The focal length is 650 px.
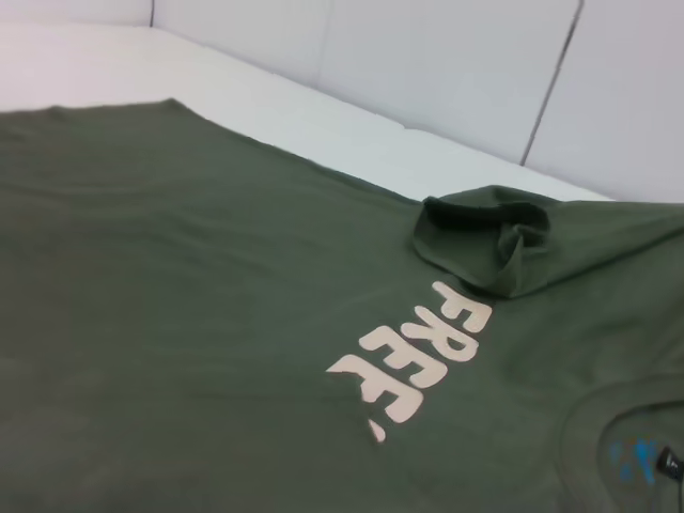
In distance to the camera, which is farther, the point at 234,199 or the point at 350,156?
the point at 350,156

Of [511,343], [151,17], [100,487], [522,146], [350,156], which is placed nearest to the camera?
[100,487]

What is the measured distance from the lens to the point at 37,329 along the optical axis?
352 mm

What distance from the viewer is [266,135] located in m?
0.800

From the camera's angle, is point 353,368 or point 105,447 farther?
point 353,368

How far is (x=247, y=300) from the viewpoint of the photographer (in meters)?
0.427

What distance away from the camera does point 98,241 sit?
0.458 meters

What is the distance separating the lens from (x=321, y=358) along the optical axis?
0.382 meters

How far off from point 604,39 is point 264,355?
27.94 inches

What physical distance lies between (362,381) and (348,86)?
0.798m

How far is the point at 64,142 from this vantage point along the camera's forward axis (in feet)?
2.024

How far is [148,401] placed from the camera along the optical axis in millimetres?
317

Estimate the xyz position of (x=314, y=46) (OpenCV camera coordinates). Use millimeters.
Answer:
(-33, -361, 1102)

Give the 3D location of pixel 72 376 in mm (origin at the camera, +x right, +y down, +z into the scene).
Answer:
(-129, 57, 323)

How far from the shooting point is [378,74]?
3.435 feet

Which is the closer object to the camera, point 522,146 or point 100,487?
point 100,487

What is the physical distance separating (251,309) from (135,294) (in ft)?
0.237

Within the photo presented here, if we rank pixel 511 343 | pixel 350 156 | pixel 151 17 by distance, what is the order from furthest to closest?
pixel 151 17, pixel 350 156, pixel 511 343

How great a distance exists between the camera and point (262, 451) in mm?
303

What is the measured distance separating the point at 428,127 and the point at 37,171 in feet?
2.068

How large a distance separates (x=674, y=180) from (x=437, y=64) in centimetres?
36.9

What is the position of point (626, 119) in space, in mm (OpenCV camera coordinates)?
(384, -187, 865)

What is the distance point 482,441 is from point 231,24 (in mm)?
1027
